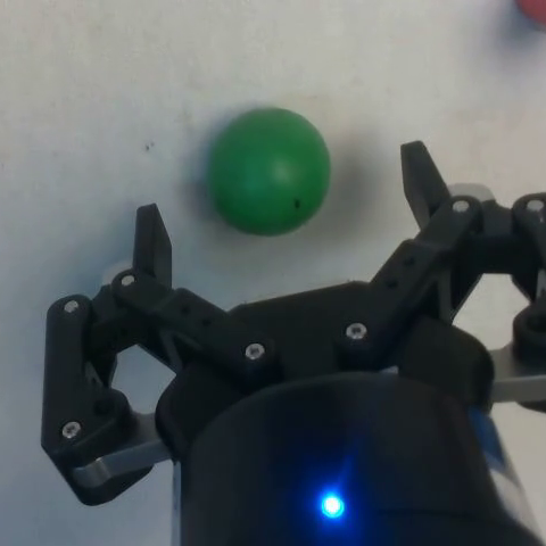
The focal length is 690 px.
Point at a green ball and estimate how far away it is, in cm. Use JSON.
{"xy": [269, 170], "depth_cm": 22.2}
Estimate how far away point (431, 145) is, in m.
0.267
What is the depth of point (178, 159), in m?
0.257
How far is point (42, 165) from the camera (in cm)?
25.2
